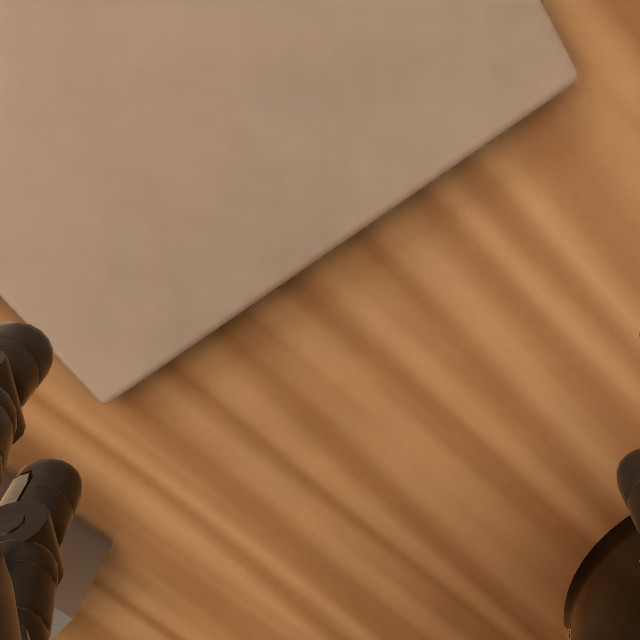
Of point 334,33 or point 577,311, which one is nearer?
point 334,33

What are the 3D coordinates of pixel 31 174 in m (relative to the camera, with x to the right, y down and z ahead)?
(-0.123, -0.062, 0.239)

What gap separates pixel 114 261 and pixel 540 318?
202 mm

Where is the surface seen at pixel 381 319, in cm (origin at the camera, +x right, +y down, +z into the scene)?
(3.0, 0.0, 27.4)

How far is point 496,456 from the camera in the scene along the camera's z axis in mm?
299

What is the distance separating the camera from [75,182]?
0.786 feet

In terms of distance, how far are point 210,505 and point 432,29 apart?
261 mm

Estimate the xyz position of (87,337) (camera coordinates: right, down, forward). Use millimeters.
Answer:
(-110, 8, 265)

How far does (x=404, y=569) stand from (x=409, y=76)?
0.265 meters

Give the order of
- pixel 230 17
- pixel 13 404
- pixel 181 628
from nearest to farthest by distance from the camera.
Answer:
pixel 13 404 → pixel 230 17 → pixel 181 628

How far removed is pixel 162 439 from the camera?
0.303 metres

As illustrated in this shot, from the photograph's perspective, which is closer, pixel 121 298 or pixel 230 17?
pixel 230 17

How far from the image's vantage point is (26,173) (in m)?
0.239

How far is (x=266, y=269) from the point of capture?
0.250 metres

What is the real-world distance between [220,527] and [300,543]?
4.7 centimetres

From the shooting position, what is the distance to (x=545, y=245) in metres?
0.259

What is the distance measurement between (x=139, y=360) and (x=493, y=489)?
19.9 cm

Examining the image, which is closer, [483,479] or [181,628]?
[483,479]

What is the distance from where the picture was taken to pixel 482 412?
0.953 feet

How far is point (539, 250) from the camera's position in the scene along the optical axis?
10.23 inches

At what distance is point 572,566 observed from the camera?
323 mm

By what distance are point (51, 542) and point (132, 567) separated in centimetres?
24.3

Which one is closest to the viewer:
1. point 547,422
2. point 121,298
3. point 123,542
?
point 121,298
